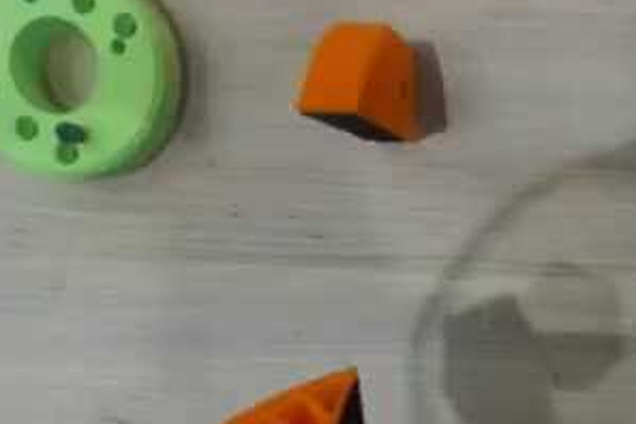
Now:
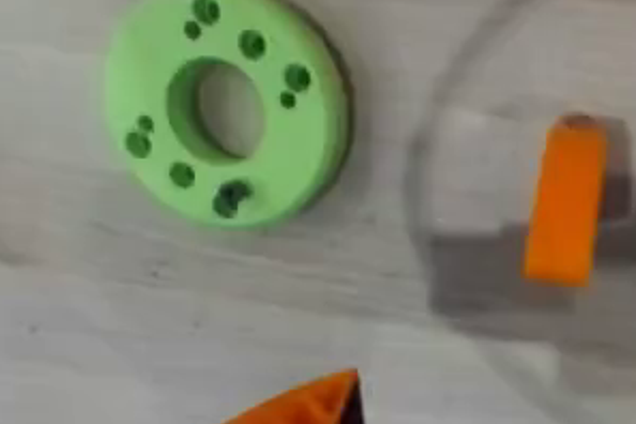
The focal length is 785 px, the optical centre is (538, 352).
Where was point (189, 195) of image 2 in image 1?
[33, 147]
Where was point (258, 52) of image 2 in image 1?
[89, 7]
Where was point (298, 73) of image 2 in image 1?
[126, 22]
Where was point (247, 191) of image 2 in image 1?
[84, 136]
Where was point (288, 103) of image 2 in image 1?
[118, 50]
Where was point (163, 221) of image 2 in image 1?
[19, 188]
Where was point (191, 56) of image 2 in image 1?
[30, 17]
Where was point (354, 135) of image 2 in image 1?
[189, 85]
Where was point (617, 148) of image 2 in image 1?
[427, 66]
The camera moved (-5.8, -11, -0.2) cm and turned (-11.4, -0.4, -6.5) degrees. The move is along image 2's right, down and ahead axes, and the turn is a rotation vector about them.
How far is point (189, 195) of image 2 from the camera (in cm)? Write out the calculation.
In image 1: (33, 147)
Lens distortion: small
With the camera's turn undone = (33, 147) rotated by (11.4, 0.4, 6.5) degrees = (36, -92)
Parallax in y = -92 - 195 = -287 px
Pixels from centre = -92 - 352 = -444 px
Depth = (focal length · move down - pixels from centre · move ahead) / parallax = (785 · (-11) - (-444) · (-0.2)) / (-287) = (-8635 - 88.8) / (-287) = -8723.8 / (-287) = 30.4 cm
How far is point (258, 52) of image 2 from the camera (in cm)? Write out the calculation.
In image 1: (89, 7)
Lens distortion: small
With the camera's turn undone = (89, 7) rotated by (11.4, 0.4, 6.5) degrees = (97, -256)
Parallax in y = -256 - 52 = -308 px
Pixels from centre = -256 - 352 = -608 px
Depth = (focal length · move down - pixels from centre · move ahead) / parallax = (785 · (-11) - (-608) · (-0.2)) / (-308) = (-8635 - 121.6) / (-308) = -8756.6 / (-308) = 28.4 cm
